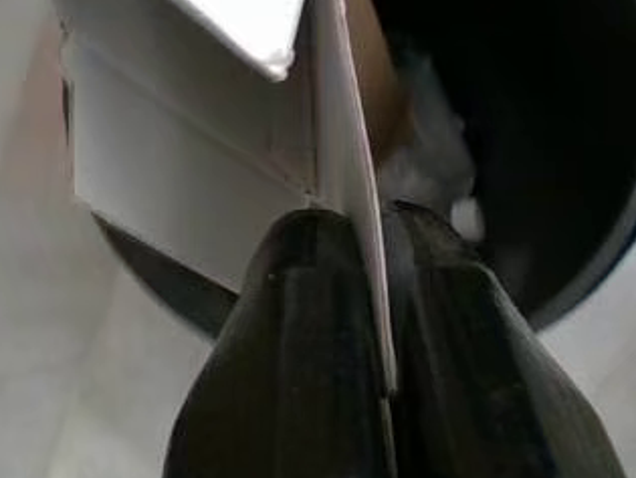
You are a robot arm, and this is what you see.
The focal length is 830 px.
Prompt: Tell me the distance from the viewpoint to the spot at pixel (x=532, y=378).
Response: 6.6 cm

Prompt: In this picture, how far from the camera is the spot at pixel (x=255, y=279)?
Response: 7.6 cm

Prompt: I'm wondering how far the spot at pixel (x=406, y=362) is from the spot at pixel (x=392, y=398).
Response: 0.3 cm

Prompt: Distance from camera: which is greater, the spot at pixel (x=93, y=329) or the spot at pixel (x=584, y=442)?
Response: The spot at pixel (x=93, y=329)

